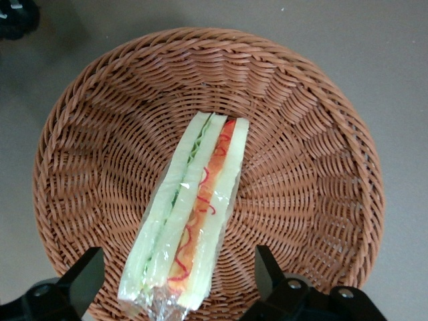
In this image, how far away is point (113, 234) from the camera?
275 mm

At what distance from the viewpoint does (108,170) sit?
0.26 metres

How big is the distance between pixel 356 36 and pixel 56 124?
265 millimetres

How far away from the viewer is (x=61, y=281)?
11.1 cm

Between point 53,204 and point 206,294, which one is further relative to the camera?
point 53,204

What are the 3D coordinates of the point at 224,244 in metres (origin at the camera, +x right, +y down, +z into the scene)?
(0.008, 0.080, 0.259)

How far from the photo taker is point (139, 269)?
0.15 m

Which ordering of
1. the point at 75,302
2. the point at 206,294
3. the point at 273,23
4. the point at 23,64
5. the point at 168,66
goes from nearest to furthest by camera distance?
the point at 75,302
the point at 206,294
the point at 168,66
the point at 273,23
the point at 23,64

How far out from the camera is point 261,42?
183 mm

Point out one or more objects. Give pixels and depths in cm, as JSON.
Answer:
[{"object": "sandwich", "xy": [191, 214], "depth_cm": 16.6}]

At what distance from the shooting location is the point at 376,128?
240mm

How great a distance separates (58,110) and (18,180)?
0.14m

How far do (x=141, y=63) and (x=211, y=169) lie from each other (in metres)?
0.10

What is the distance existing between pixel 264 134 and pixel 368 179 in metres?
0.09

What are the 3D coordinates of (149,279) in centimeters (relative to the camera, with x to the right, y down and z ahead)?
(-3.7, 6.5, 14.5)

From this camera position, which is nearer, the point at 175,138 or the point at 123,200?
the point at 175,138

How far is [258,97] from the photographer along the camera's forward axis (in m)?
0.23

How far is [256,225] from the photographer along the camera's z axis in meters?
0.25
